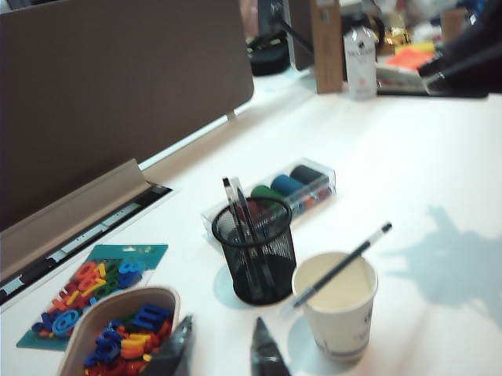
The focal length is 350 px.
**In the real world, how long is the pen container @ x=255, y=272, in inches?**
Around 4.9 inches, longest side.

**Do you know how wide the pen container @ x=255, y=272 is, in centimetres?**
7.7 centimetres or so.

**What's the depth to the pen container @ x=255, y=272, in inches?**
15.5 inches from the camera.

